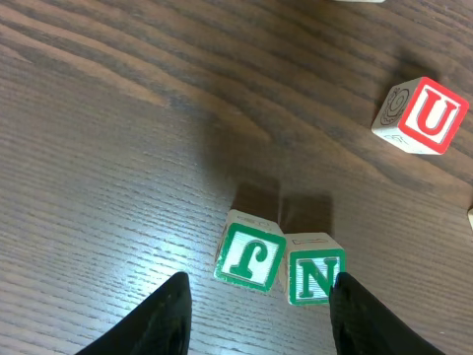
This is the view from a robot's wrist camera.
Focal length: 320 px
| L/R of the block near (424,111) w.r.t. gripper | right |
| measured fingertip distance to the cube near (250,250) | 6.2 cm |
| jaw tips to the block near (424,111) forward along the gripper's axis | 8.8 cm |
| EE-frame vertical error the block near (424,111) | 3.2 cm up |
